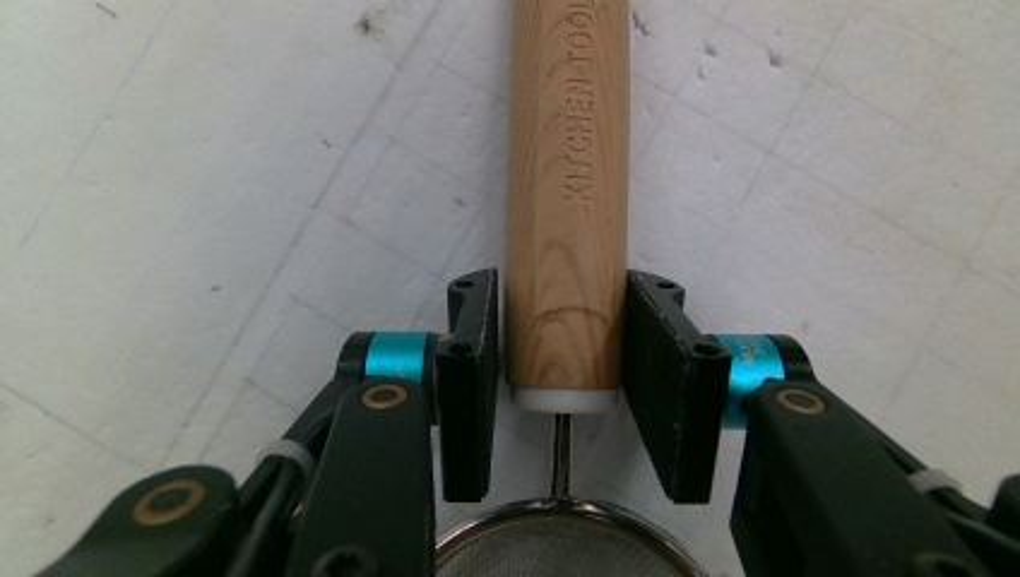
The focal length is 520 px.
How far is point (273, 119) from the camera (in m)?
0.11
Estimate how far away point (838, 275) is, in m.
0.11
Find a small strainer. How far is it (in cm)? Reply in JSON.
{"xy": [556, 534], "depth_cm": 9.7}
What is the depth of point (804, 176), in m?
0.11
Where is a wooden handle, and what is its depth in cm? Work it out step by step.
Pixel: (571, 32)
Edges: (508, 204), (625, 207)
Apparent size = √((625 - 508)² + (207 - 204)²) = 117 px
Actual size ≈ 1.9 cm
Depth = focal length × actual size / apparent size = 520 × 1.9 / 117 = 8.4 cm
